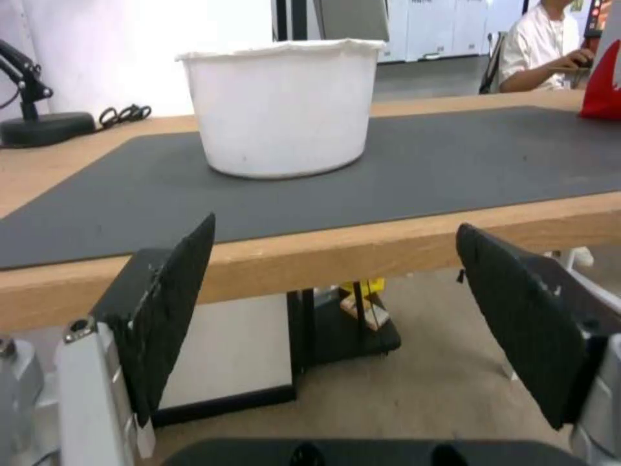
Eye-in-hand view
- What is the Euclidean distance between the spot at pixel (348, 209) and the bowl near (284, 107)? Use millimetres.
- 96 mm
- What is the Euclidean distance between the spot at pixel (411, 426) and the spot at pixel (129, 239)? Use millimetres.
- 1030 mm
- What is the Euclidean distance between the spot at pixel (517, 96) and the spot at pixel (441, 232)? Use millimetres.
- 788 mm
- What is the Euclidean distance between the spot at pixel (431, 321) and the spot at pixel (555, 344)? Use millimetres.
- 1446 mm
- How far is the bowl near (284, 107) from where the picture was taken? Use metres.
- 0.292 m
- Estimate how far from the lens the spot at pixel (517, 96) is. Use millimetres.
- 820 mm
